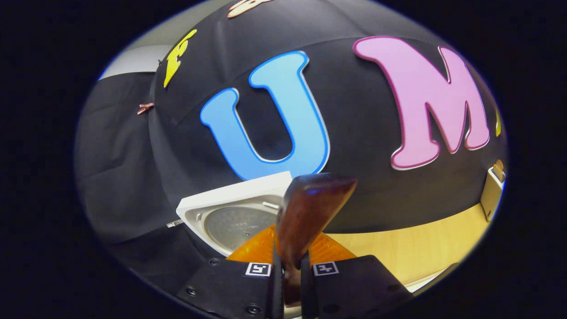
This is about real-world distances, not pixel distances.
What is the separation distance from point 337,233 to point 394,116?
439mm

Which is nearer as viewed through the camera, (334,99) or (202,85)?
(334,99)

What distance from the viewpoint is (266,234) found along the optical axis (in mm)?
112

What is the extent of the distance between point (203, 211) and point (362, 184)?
1.031ft

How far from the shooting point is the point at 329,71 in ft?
0.638

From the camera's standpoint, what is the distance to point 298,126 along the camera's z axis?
260 mm

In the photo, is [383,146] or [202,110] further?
[202,110]

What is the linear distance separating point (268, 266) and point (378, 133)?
0.863 ft

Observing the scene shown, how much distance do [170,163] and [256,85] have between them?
447 mm

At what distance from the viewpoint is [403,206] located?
0.268m

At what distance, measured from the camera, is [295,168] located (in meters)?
0.303

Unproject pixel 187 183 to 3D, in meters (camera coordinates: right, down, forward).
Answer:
(-0.361, 0.099, 0.459)

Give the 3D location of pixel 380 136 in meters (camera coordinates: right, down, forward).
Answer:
(0.171, -0.048, 0.215)

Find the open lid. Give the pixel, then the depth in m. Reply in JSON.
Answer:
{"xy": [234, 212], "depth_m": 0.202}

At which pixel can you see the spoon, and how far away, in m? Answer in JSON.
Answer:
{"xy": [307, 212], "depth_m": 0.062}

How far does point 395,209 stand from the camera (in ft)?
0.927

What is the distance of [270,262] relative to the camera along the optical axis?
0.071 metres

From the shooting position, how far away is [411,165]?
8.13 inches

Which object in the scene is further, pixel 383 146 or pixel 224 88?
pixel 224 88
